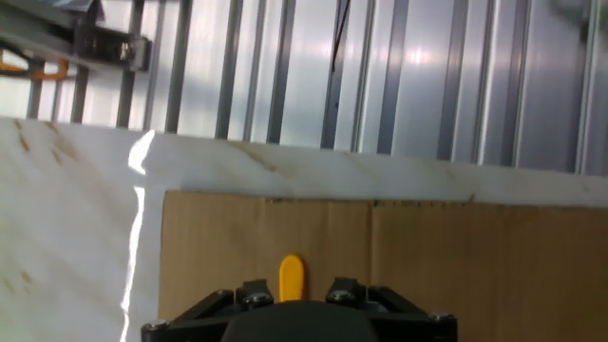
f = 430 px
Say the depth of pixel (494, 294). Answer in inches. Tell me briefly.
Estimated at 11 inches.

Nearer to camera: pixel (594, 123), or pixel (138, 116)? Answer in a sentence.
Pixel (594, 123) sits closer.

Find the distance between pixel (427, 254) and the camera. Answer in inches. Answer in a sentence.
I'd estimate 11 inches.

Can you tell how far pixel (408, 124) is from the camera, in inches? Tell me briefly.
About 12 inches.

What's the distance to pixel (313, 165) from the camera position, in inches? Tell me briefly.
12 inches.

